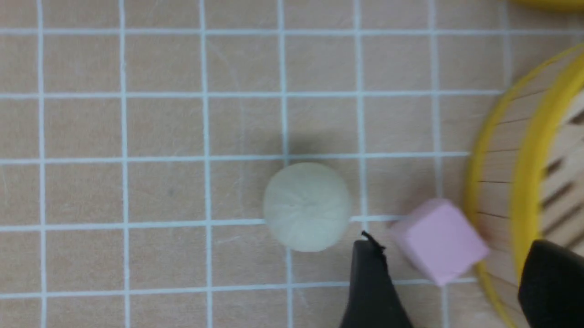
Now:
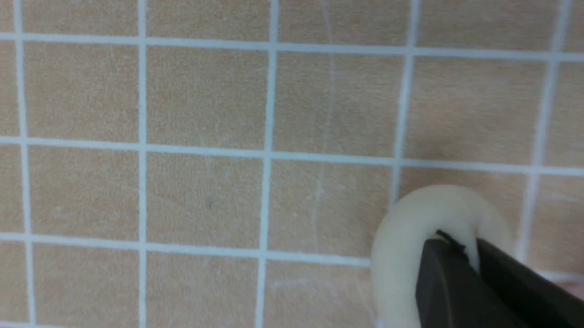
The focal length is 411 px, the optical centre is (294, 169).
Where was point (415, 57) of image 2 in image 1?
[287, 97]
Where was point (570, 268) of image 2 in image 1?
[389, 211]
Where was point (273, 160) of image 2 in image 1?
[210, 161]
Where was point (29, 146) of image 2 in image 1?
[45, 164]
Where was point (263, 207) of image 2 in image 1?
[206, 191]
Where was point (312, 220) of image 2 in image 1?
[237, 197]
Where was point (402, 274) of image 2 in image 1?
[285, 209]
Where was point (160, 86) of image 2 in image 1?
[136, 121]
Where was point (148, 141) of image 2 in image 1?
[128, 155]
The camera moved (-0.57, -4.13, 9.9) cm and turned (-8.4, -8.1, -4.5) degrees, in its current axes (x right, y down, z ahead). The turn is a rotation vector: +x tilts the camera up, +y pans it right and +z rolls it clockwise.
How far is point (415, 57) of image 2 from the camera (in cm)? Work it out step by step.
Same point in image 1: (287, 97)
Lens distortion: small
Without the rotation = (287, 97) rotated by (8.4, 8.1, 4.5) degrees = (355, 34)
Disparity in x = 355 − 415 = -60 px
Pixels from centre = 355 − 294 = 61 px
Depth = (focal length × move right − pixels from centre × move ahead) / disparity = (411 × (-0.57) − 61 × 9.9) / (-60) = (-234.27 − 603.9) / (-60) = -838.17 / (-60) = 14.0 cm
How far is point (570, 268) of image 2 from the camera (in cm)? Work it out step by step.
Same point in image 1: (389, 211)
Lens distortion: small
Without the rotation = (389, 211) rotated by (8.4, 8.1, 4.5) degrees = (451, 161)
Disparity in x = 451 − 570 = -119 px
Pixels from centre = 451 − 294 = 157 px
Depth = (focal length × move right − pixels from centre × move ahead) / disparity = (411 × (-0.57) − 157 × 9.9) / (-119) = (-234.27 − 1554.3) / (-119) = -1788.57 / (-119) = 15.0 cm
